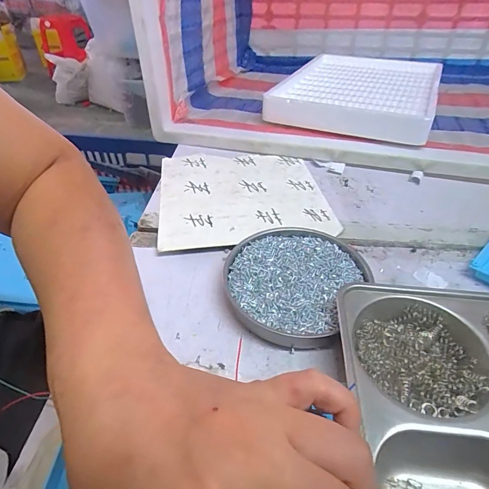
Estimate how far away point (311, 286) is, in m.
0.334
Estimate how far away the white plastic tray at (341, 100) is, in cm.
64.6
